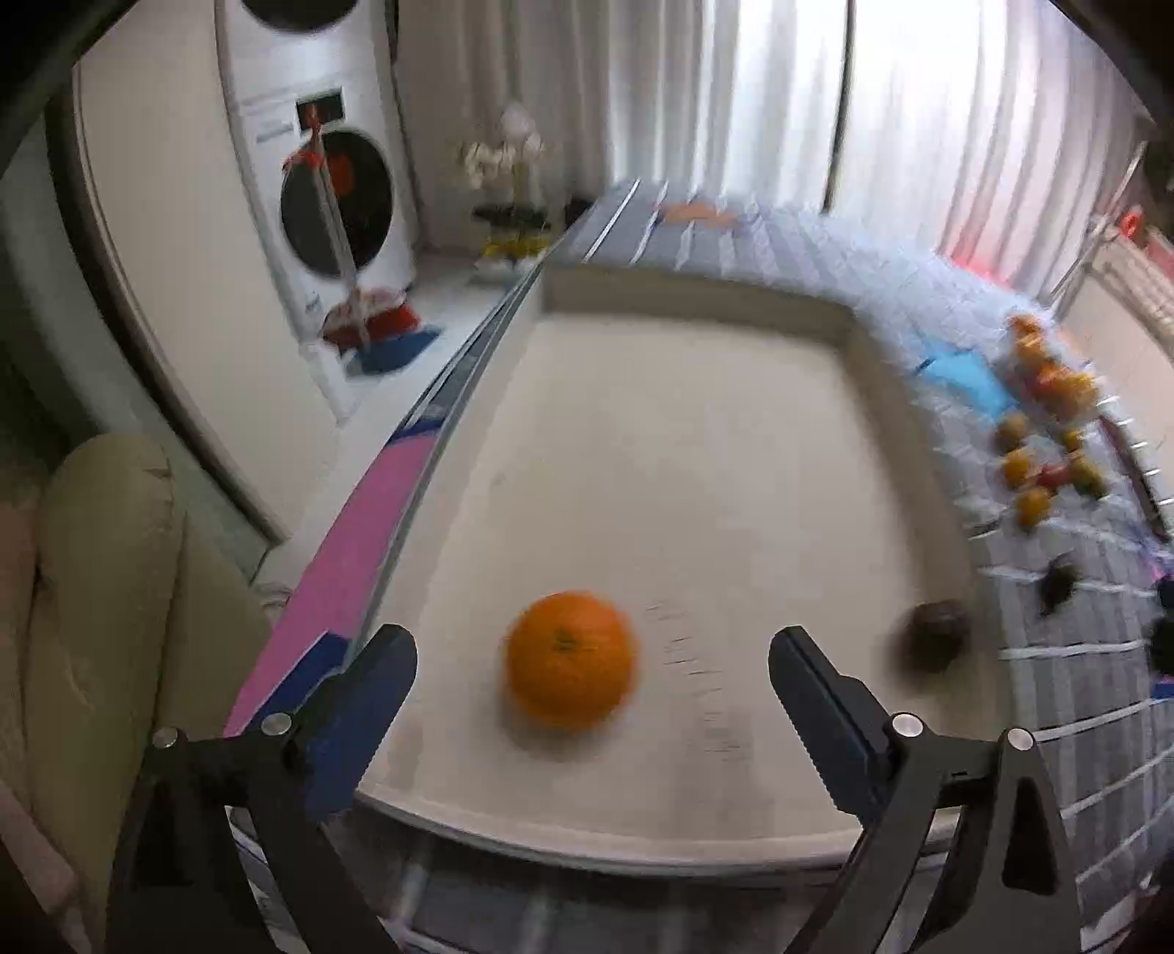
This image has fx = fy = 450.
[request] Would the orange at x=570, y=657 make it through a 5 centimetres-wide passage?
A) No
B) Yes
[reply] B
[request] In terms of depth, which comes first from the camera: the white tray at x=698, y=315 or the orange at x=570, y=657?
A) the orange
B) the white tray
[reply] A
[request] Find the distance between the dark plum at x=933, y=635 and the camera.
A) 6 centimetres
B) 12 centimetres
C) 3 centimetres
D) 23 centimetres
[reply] B
